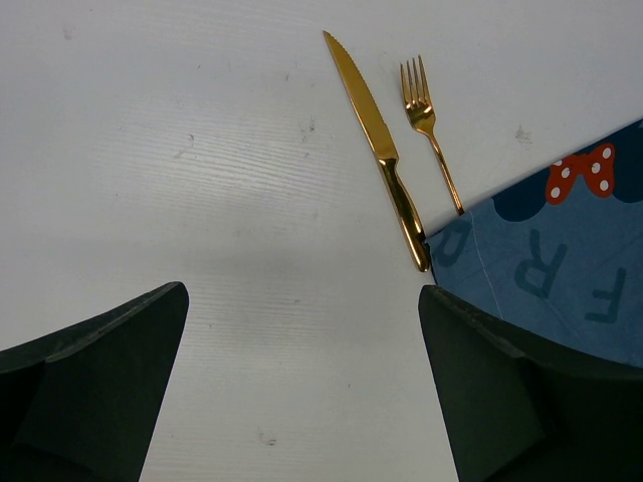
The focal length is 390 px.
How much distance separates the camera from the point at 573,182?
363 mm

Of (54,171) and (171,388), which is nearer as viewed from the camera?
(54,171)

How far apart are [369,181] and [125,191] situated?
0.195 metres

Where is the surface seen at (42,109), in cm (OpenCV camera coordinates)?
(-20.2, -10.1, 28.5)

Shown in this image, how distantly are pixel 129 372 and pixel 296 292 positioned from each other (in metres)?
0.231

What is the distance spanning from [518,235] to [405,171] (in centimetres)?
12.5

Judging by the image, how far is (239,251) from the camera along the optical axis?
12.64 inches

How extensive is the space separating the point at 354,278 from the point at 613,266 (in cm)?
26.3

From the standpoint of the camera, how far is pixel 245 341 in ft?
1.086

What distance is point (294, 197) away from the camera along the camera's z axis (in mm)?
323

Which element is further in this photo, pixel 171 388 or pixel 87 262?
pixel 171 388

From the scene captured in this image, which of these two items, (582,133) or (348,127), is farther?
(582,133)

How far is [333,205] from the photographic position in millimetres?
329

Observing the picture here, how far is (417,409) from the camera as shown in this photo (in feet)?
1.198

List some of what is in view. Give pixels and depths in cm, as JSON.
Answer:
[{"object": "knife", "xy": [381, 151], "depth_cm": 32.8}]

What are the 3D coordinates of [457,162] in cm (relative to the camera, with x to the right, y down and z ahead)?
(12.3, -7.5, 34.3)

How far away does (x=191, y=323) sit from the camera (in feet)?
1.055

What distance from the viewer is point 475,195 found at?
34.9 centimetres
